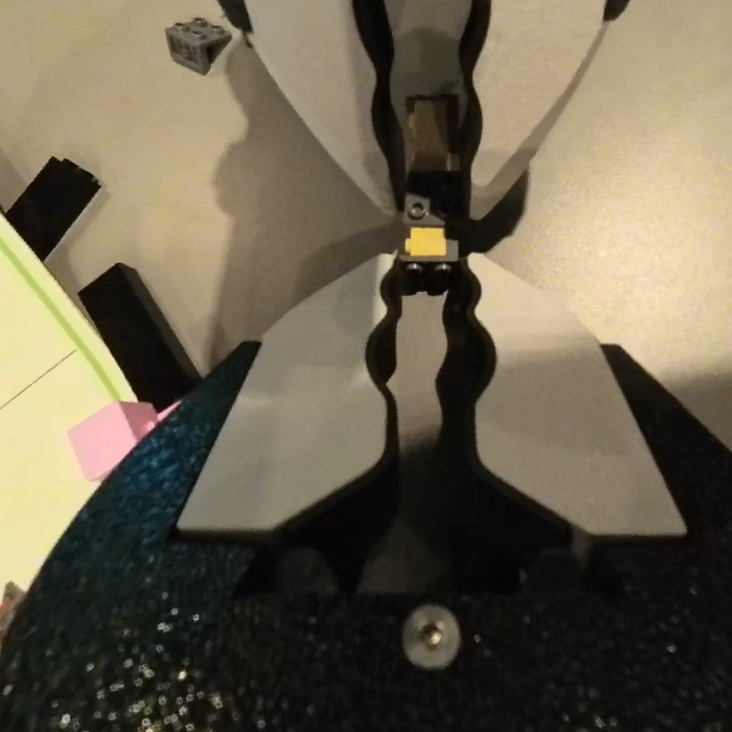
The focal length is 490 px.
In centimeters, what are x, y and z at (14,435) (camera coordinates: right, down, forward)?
(-10.4, 1.8, 16.9)

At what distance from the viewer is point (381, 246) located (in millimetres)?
150

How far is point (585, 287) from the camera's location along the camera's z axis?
0.436 feet

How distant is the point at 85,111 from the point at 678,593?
0.222 meters

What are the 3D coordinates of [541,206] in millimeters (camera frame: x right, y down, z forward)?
(54, -49, 138)

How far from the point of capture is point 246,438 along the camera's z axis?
0.081 meters

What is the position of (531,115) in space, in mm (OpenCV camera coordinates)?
(35, -53, 93)

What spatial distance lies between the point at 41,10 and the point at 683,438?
0.264 m

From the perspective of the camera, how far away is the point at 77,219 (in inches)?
6.96

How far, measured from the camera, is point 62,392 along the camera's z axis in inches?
6.57

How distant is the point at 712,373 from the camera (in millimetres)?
123

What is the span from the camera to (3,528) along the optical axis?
6.56 inches

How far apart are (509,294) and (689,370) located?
0.200ft

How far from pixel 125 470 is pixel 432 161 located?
0.343 feet

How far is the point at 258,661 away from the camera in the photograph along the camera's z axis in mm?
54

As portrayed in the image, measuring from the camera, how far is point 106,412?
0.395 ft
